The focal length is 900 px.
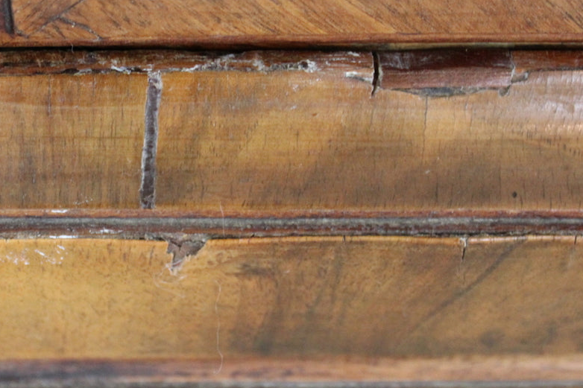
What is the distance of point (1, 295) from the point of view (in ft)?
1.42

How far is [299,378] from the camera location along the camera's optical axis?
1.71ft

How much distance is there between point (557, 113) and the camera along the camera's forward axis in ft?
1.42

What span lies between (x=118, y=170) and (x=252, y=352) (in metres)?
0.15

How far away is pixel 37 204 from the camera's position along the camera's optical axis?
0.39m

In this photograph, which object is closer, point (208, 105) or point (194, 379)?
point (208, 105)

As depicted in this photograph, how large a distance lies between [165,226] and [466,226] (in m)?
0.14

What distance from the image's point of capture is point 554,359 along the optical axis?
1.70 feet

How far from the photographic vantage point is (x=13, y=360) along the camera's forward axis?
48 centimetres

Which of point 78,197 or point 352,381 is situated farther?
point 352,381

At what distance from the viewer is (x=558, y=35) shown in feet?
1.43

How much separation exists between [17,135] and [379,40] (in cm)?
17

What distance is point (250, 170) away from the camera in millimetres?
410

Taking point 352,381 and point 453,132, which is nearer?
point 453,132

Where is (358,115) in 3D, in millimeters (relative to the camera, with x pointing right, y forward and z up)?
(31, 420, 37)

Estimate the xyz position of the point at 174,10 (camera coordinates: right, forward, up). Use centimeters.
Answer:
(-5, 40, 8)

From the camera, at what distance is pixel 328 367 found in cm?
51

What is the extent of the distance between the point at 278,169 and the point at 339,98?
4 centimetres

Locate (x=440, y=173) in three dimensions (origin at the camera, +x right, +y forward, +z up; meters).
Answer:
(0.07, 0.42, 0.01)

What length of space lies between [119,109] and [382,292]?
0.53 ft

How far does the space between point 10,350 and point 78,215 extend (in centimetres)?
12
